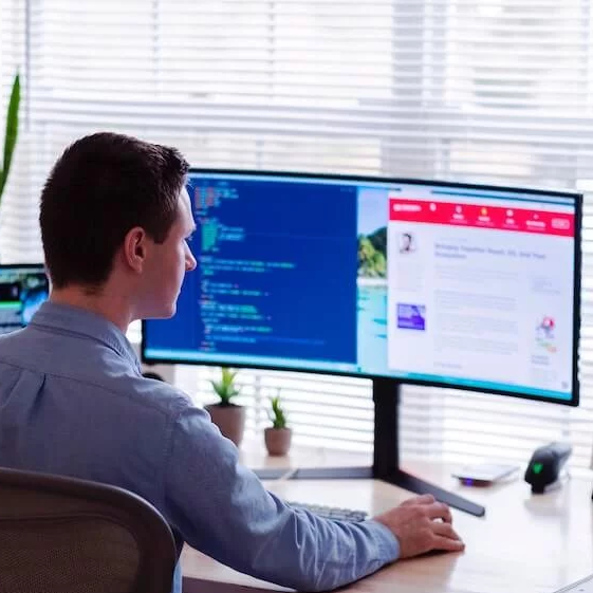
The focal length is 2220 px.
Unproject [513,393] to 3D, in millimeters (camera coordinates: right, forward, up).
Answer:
(388, 3977, -174)

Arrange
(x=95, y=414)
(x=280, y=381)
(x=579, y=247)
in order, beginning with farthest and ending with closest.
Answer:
(x=280, y=381)
(x=579, y=247)
(x=95, y=414)

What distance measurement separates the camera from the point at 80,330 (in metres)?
2.94

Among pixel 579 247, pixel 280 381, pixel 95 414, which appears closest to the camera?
pixel 95 414

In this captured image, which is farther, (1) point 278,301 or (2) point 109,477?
(1) point 278,301

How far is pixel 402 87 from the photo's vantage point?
197 inches

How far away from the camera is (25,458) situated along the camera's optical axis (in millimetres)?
2795

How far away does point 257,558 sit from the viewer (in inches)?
118

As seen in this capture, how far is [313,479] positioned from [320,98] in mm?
1262

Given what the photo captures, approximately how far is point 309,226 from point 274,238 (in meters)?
0.08

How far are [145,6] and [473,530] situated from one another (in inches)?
83.6

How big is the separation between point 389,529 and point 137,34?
230 cm

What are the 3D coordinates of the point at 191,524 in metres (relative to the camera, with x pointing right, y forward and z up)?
(-0.14, 2.90, -0.30)

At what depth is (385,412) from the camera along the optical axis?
425 cm

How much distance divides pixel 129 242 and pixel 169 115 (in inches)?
97.8

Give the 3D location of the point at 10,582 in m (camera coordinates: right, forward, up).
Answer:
(-0.32, 2.48, -0.32)

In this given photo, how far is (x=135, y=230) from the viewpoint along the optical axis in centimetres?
298

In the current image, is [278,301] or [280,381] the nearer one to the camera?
[278,301]

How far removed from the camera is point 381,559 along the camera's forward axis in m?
3.35

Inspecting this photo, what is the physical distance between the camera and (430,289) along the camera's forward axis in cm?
402

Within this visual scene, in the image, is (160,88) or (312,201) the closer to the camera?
(312,201)

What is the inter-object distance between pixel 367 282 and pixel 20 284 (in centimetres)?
80

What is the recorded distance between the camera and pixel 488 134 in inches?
193
